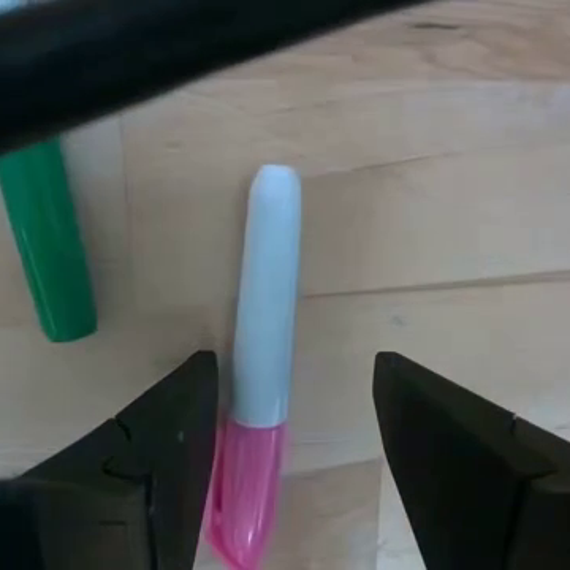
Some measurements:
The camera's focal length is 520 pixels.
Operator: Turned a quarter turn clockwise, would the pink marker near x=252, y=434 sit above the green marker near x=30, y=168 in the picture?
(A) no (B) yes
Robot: (A)
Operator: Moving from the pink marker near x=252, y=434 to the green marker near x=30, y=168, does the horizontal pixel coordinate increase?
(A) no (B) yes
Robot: (A)
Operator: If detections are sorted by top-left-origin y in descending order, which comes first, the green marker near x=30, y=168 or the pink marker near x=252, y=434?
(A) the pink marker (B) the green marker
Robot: (A)
